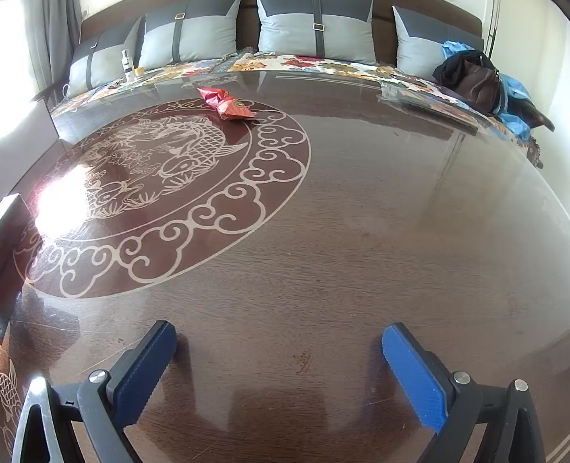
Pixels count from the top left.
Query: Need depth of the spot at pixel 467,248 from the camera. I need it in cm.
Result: 14.9cm
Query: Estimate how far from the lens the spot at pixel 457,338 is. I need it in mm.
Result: 106mm
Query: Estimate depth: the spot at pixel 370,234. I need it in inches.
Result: 6.0in
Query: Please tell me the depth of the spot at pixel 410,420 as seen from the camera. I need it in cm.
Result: 8.0cm
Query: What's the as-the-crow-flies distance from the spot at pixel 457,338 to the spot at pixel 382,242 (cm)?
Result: 7.7cm
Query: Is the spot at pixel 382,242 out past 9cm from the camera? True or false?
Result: true
